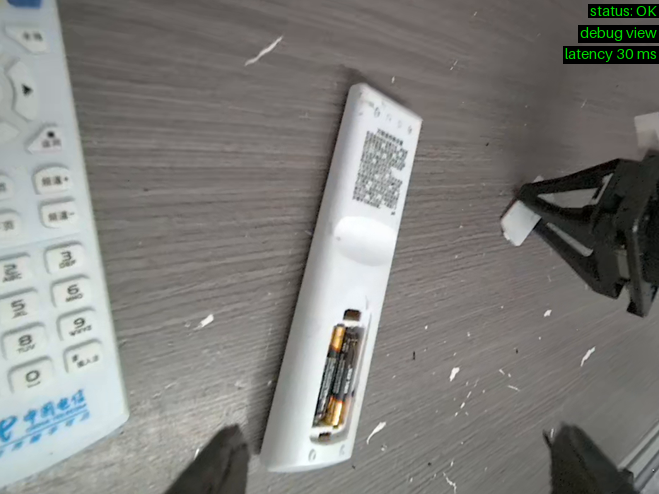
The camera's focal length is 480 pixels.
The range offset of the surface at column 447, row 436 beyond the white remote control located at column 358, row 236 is 4.0 inches.
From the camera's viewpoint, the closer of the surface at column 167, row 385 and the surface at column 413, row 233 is the surface at column 167, row 385.
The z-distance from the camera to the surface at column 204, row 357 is 9.0 inches.
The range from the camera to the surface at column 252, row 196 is 9.0 inches.
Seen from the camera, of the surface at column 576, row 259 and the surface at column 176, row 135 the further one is the surface at column 576, row 259.
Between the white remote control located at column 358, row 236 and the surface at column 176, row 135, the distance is 3.8 inches.
